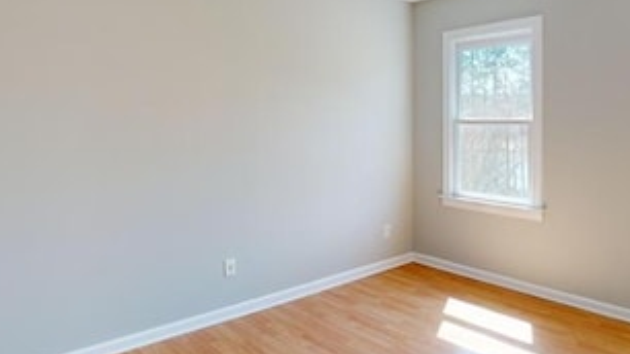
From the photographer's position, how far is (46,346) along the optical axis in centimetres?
307

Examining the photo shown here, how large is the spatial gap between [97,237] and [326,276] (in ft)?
6.00

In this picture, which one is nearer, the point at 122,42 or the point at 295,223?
the point at 122,42

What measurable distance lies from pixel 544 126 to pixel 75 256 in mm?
3265

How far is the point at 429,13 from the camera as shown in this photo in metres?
4.71

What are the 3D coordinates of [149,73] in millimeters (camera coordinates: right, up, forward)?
(-973, 633, 3332)

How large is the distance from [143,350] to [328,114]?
7.07 ft

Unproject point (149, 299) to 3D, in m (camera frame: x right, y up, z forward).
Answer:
(-1.00, -0.76, 3.43)

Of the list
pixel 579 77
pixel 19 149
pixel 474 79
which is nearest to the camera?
pixel 19 149

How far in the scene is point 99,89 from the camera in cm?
316

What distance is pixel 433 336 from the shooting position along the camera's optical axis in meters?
3.27

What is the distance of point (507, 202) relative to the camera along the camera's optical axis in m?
4.15

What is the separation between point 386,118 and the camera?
15.5 ft

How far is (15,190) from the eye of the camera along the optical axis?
294 cm

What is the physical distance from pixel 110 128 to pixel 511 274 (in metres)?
3.13

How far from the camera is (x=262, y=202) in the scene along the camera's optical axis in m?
3.92

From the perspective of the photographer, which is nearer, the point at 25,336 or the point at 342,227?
the point at 25,336

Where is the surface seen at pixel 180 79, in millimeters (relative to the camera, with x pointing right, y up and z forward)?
(-825, 624, 3462)

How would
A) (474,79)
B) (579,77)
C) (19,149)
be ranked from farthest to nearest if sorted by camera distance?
1. (474,79)
2. (579,77)
3. (19,149)

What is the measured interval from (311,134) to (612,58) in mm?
2278

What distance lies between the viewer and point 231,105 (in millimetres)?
3714

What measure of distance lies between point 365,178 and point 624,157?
2106mm

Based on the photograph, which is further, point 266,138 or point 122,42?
point 266,138
